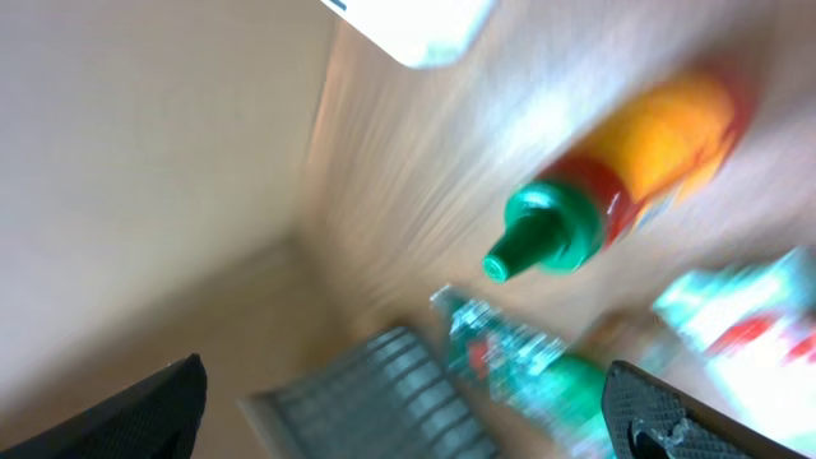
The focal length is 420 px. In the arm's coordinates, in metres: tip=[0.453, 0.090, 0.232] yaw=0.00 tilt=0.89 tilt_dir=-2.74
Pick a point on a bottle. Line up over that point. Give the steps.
Bottle: at (655, 151)
Where the gripper would land: (758, 91)
Error right in the image: about -0.012 m
Error up in the image: about -0.009 m
Image right, in the arm's axes = (cos(yaw), sin(yaw)) = (cos(0.00), sin(0.00)) = (1.000, 0.000)
Image up, in the arm's axes = (-sin(yaw), cos(yaw)) = (0.000, 1.000)
Move = error right * image right + error up * image up = -0.012 * (1.000, 0.000) + (-0.009) * (0.000, 1.000) = (-0.012, -0.009) m
New position = tip + move = (0.453, 0.090) + (-0.012, -0.009) = (0.441, 0.081) m
Distance to move = sqrt((-0.012)^2 + (-0.009)^2) = 0.015 m
Already lined up (within 0.02 m)? 0.015 < 0.02, so yes
